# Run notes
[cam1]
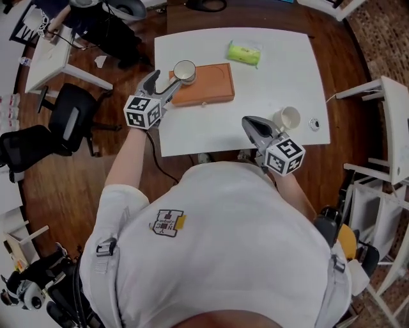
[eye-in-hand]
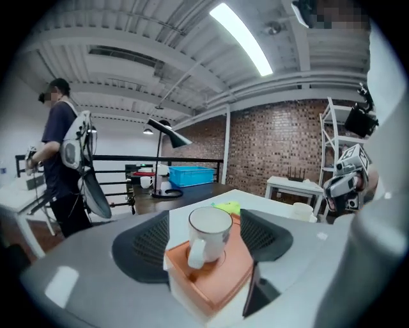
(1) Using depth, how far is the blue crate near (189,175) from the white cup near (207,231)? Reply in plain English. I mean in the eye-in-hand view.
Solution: The blue crate near (189,175) and the white cup near (207,231) sit about 2.4 feet from each other.
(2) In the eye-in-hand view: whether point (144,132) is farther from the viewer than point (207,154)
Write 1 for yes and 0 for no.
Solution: 1
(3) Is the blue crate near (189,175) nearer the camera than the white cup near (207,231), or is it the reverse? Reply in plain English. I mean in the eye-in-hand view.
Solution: For the blue crate near (189,175) versus the white cup near (207,231), closer to the camera is the white cup.
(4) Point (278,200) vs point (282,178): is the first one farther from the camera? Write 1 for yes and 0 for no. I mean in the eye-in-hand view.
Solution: 1
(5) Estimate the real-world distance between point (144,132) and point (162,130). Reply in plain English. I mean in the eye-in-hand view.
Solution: Taking depth into account, point (144,132) and point (162,130) are 17.1 feet apart.
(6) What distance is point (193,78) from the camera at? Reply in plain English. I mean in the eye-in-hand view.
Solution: Point (193,78) lies at roughly 6.6 feet from the camera.
